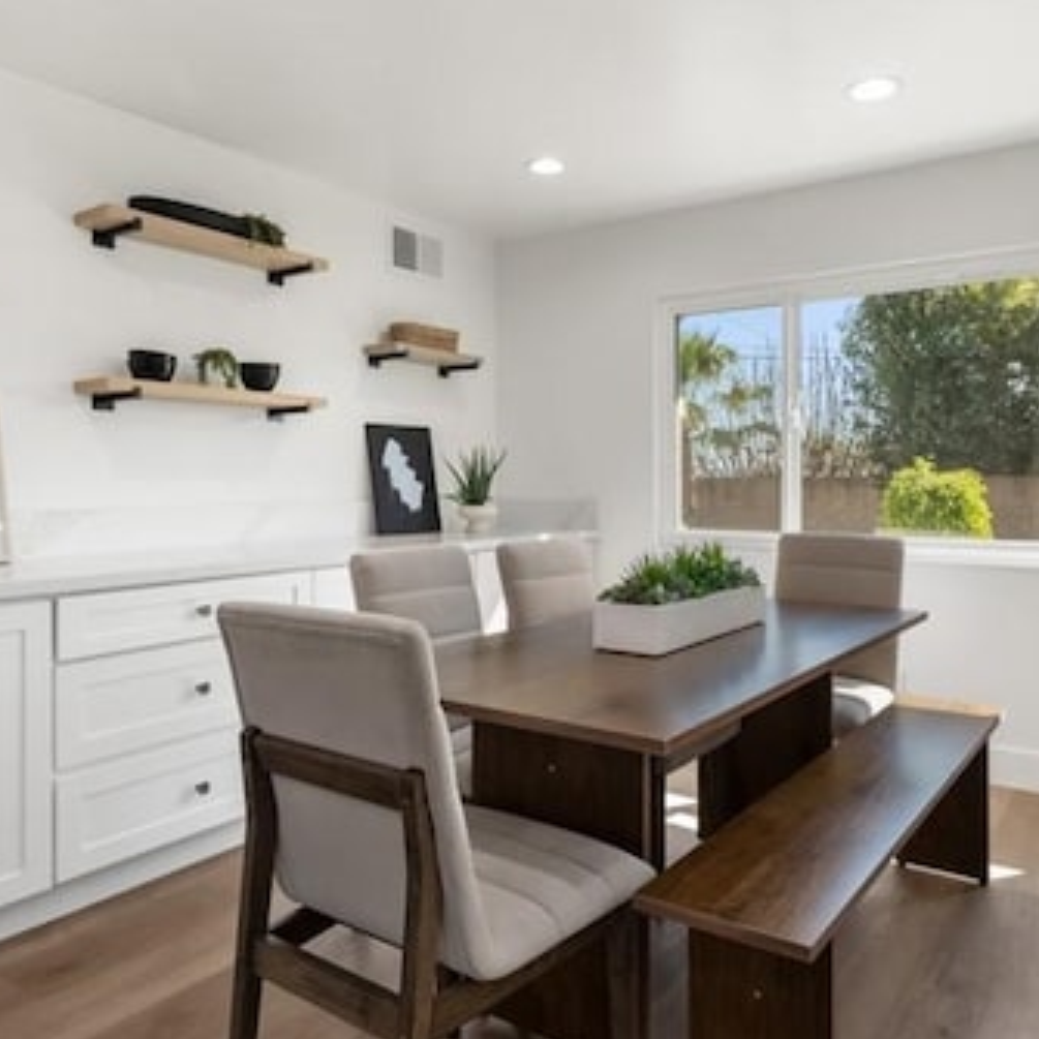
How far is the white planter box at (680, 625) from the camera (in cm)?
217.2
